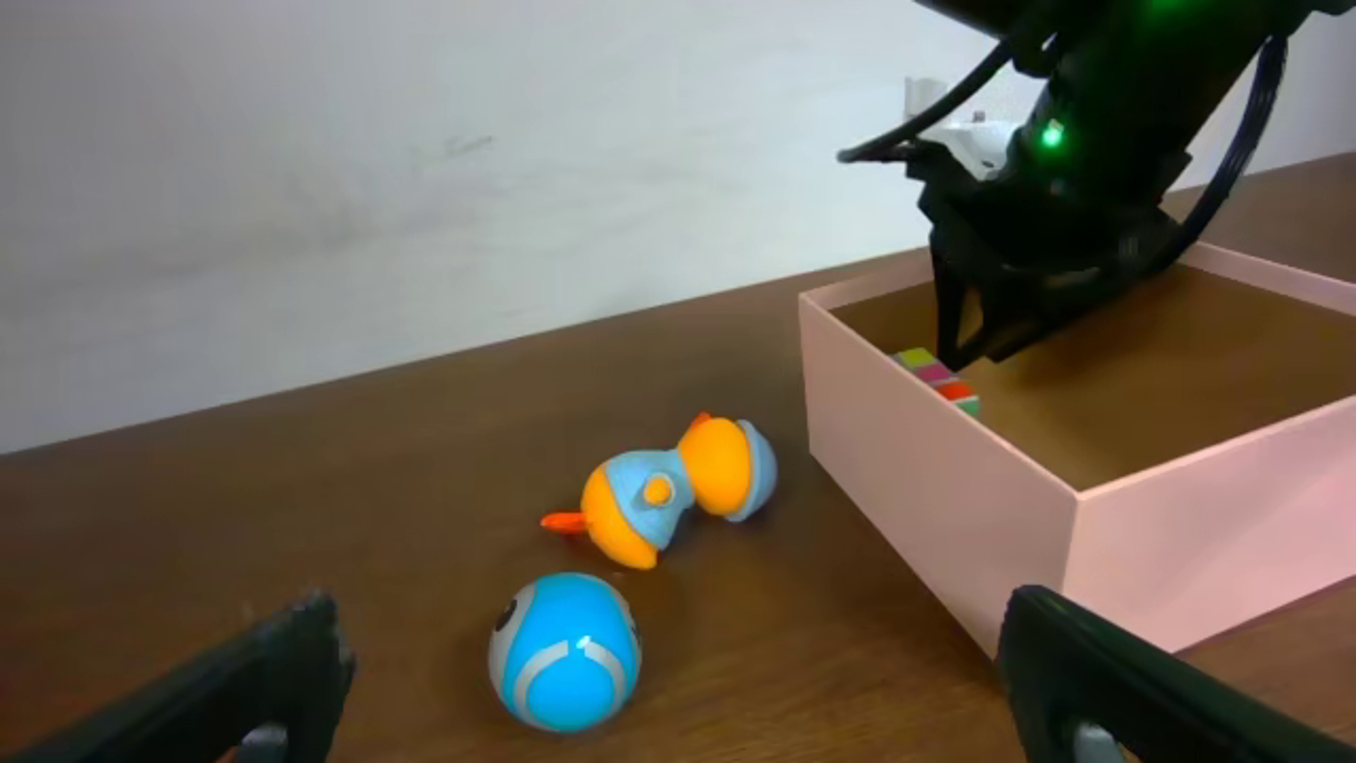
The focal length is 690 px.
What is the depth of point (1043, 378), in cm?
41.3
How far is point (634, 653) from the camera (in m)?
0.266
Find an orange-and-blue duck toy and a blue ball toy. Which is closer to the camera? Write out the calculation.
Orange-and-blue duck toy: at (712, 475), depth: about 34.7 cm
Blue ball toy: at (562, 643), depth: about 24.9 cm
Compare the depths: 24.9 < 34.7
Closer to the camera: blue ball toy
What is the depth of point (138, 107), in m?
0.489
